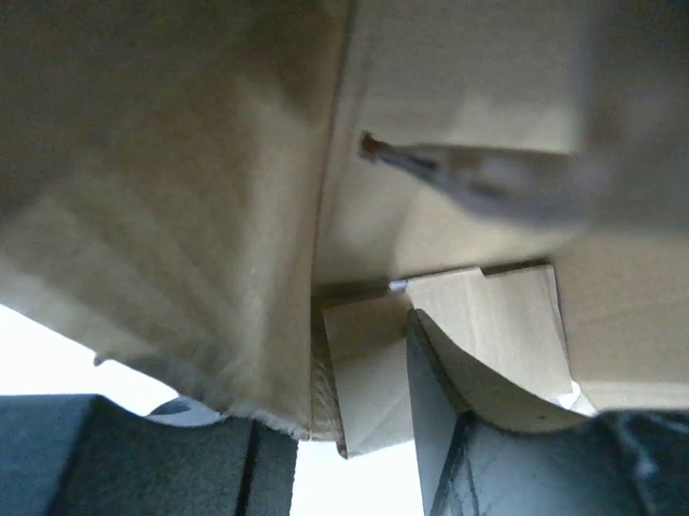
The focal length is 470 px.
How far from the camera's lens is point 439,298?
0.486 ft

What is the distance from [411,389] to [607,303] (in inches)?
2.58

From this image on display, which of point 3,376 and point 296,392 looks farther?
point 3,376

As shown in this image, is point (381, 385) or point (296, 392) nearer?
point (296, 392)

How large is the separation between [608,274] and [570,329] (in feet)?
0.087

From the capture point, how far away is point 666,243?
0.386ft

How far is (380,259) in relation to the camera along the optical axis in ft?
0.438

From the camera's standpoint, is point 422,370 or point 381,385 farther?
point 381,385

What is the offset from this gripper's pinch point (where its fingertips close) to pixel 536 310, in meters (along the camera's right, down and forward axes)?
(0.059, -0.002, 0.004)

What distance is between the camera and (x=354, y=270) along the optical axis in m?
0.135

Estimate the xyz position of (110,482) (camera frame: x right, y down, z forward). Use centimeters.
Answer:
(-1.9, 1.8, 3.8)

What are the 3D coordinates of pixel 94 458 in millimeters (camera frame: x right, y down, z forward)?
(-19, 15, 36)

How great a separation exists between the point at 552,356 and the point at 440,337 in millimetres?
61

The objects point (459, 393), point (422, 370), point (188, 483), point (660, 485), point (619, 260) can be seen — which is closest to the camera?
point (660, 485)

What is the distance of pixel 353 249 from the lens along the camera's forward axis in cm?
12.7

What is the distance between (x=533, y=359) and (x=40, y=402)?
0.147 meters

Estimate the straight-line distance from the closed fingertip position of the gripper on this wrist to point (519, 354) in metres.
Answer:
0.054

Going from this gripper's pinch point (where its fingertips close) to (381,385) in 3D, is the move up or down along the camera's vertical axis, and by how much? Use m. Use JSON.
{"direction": "down", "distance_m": 0.019}

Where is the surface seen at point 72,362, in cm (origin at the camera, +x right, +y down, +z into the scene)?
(-8.4, 3.3, 14.6)

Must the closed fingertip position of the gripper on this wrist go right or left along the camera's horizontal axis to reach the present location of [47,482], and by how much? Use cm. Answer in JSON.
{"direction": "left", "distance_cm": 2.5}

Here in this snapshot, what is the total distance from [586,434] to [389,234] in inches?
3.58

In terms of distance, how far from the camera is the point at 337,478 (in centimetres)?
15.6

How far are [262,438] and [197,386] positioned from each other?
0.045 ft

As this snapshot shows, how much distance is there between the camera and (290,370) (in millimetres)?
104

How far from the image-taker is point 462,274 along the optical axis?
0.489ft

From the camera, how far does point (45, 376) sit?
144 mm

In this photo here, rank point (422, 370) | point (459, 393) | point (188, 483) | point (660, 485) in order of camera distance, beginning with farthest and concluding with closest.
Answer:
point (422, 370) > point (459, 393) > point (188, 483) > point (660, 485)
